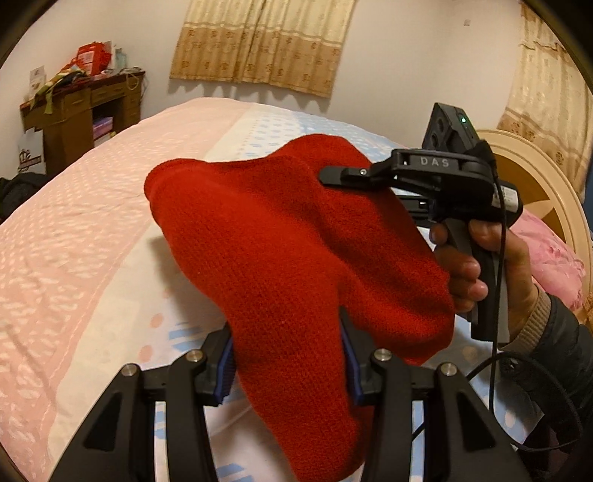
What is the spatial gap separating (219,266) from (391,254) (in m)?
0.101

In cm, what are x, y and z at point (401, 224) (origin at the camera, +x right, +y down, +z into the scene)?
(7.0, -1.2, 14.1)

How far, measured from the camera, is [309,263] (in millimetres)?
104

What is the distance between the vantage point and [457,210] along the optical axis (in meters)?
0.133

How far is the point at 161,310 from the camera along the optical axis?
0.150m

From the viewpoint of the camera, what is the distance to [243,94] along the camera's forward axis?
1.745 metres

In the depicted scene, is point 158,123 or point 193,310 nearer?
point 193,310

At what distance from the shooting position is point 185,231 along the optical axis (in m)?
0.106

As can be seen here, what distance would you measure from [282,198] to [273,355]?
0.094 m

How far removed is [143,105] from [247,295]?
8.252 ft

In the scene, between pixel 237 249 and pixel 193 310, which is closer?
pixel 237 249

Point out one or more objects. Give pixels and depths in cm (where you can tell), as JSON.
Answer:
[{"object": "red knit garment", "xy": [295, 241], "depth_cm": 11.2}, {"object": "bed", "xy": [89, 241]}]

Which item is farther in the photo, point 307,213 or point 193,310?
point 193,310

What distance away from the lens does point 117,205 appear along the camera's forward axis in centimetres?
22.4

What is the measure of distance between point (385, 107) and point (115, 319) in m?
2.450

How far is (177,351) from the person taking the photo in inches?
5.14

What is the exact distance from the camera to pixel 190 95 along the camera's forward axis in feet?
5.427

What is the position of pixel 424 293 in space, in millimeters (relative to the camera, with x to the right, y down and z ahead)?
(82, 32, 127)
